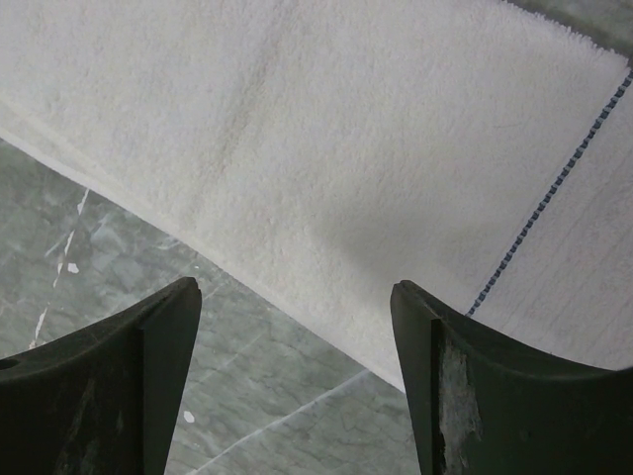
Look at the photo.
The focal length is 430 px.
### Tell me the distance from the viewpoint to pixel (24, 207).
It's 26.1 cm away.

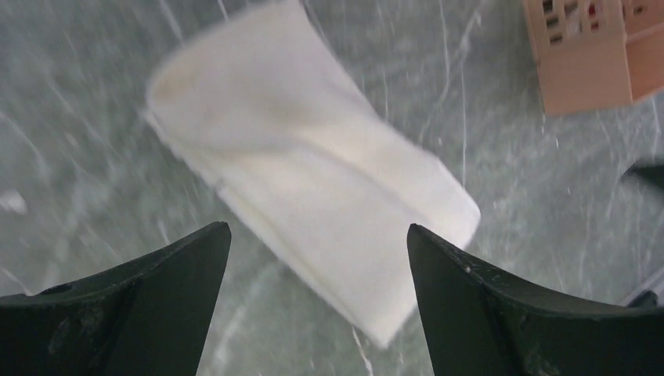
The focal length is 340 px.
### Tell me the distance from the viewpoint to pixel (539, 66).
It's 39.7 cm away.

